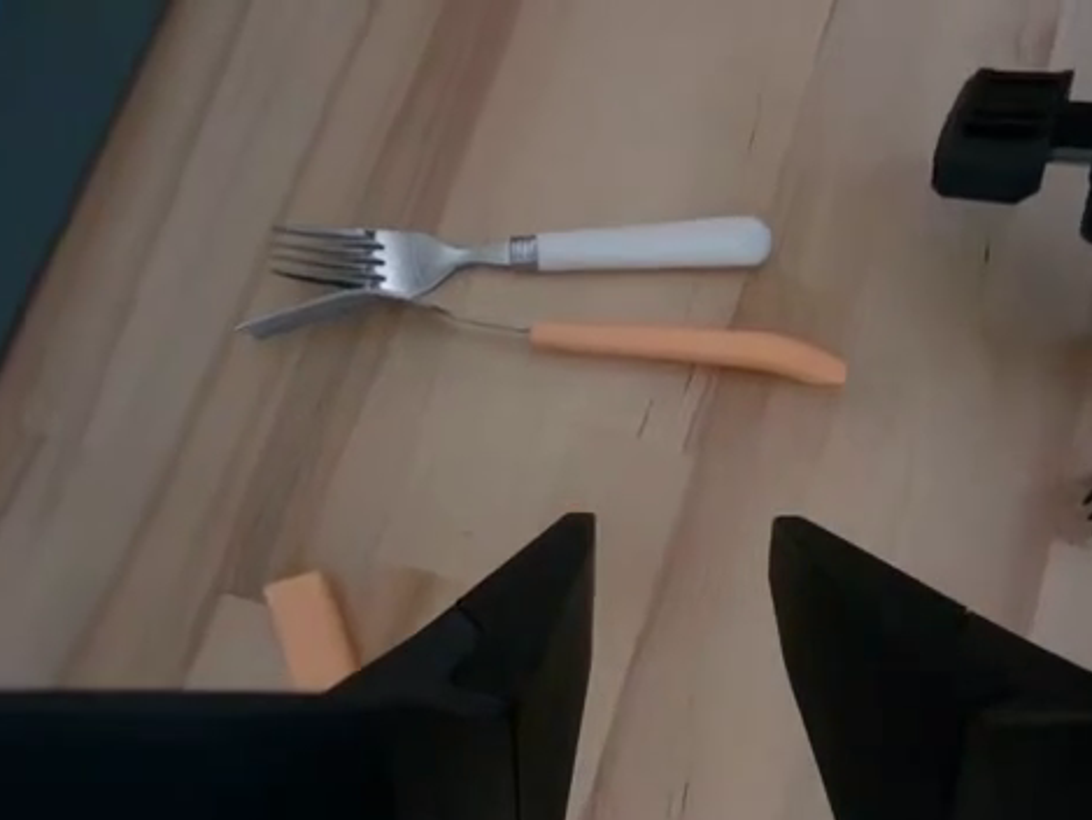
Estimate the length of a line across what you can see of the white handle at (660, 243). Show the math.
Physical size ~ 8.3 cm
Endpoints: (539, 247), (769, 241)
Size in pixels = sqrt((769 - 539)**2 + (247 - 241)**2) = 230 px
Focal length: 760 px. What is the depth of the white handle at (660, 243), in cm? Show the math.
Depth = focal length * physical size / size in pixels = 760 * 8.3 / 230 = 27.4 cm
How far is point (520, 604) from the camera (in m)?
0.07
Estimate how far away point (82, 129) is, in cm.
23.5
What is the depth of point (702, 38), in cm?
28.6
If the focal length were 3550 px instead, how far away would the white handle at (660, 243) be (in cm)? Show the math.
Depth = focal length * physical size / size in pixels = 3550 * 8.3 / 230 = 128.1 cm
